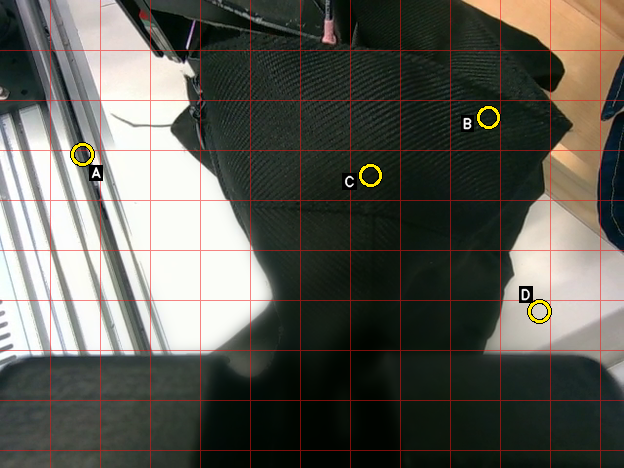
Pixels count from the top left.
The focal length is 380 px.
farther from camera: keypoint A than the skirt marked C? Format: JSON {"value": true}
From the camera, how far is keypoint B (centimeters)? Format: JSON {"value_cm": 8.3}
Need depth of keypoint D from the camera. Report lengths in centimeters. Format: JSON {"value_cm": 38.8}
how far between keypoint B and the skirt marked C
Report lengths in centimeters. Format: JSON {"value_cm": 3.1}
